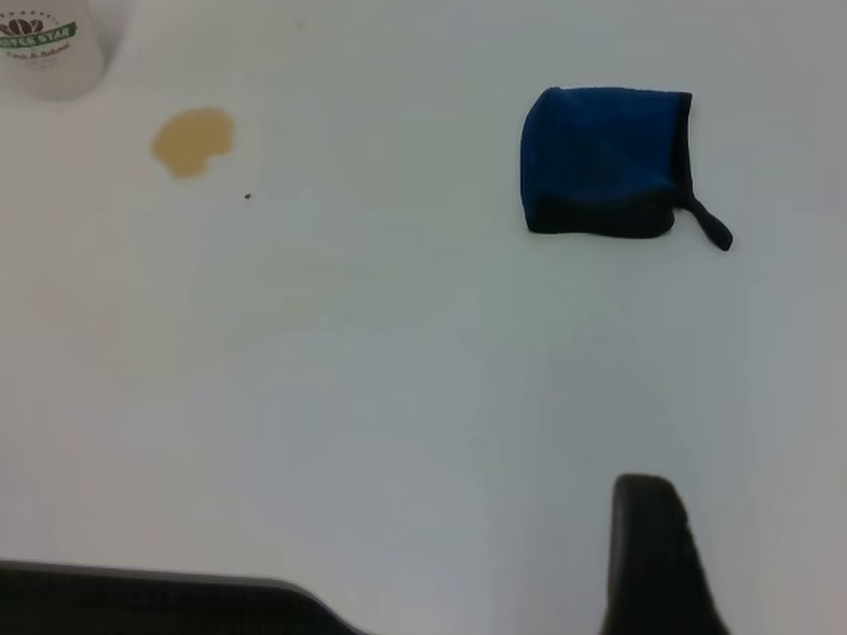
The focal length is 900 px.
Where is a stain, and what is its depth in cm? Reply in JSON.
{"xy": [195, 144], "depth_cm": 62.3}
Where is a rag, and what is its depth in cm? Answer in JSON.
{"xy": [601, 162], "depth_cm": 60.8}
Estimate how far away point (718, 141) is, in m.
0.63
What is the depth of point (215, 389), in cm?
52.7
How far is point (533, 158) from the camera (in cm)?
61.2
